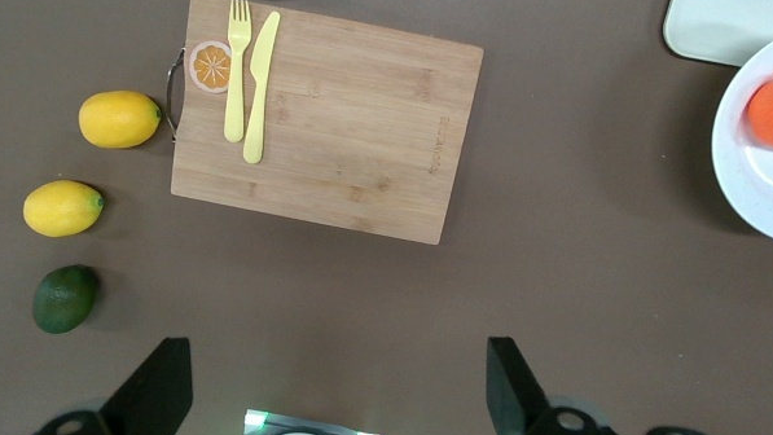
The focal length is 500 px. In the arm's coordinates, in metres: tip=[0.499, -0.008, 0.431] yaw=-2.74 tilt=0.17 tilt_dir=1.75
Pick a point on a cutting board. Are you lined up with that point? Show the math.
Cutting board: pixel (369, 101)
Where the gripper would land: (376, 118)
Error right in the picture ≈ -0.008 m
Error up in the picture ≈ 0.020 m
Picture right, in the arm's axes = (cos(yaw), sin(yaw)) = (cos(-2.74), sin(-2.74)) = (-0.920, -0.391)
Picture up, in the arm's axes = (-sin(yaw), cos(yaw)) = (0.391, -0.920)
Move = error right × picture right + error up × picture up = -0.008 × (-0.920, -0.391) + 0.020 × (0.391, -0.920) = (0.015, -0.015) m
Goal = tip + move = (0.499, -0.008) + (0.015, -0.015) = (0.514, -0.023) m
Distance to move = √(0.015² + (-0.015)²) = 0.021 m
Lined up (within 0.02 m)? 0.021 ≥ 0.02, so no
